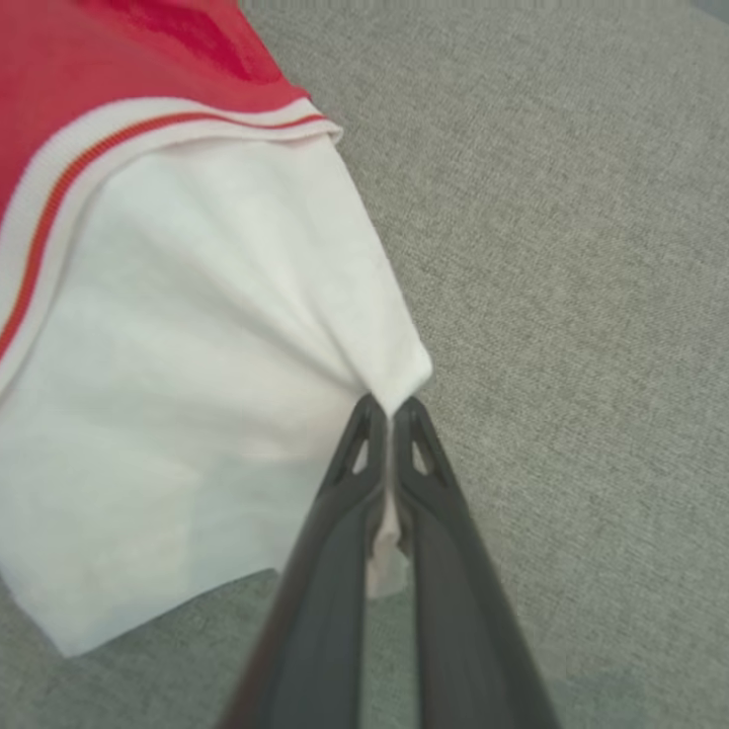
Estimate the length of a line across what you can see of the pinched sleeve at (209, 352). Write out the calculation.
Actual span ~ 13.4 cm
Opposite edges: (17, 604), (347, 174)
Apparent span = sqrt((347 - 17)**2 + (604 - 174)**2) = 542 px
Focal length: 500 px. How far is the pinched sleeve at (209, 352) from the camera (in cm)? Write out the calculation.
Distance from the camera = focal length * actual span / apparent span = 500 * 13.4 / 542 = 12.4 cm
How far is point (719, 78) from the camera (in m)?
0.186
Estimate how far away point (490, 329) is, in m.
0.145
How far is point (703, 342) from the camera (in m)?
0.155
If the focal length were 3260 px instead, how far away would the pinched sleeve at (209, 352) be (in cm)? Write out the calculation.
Distance from the camera = focal length * actual span / apparent span = 3260 * 13.4 / 542 = 80.6 cm
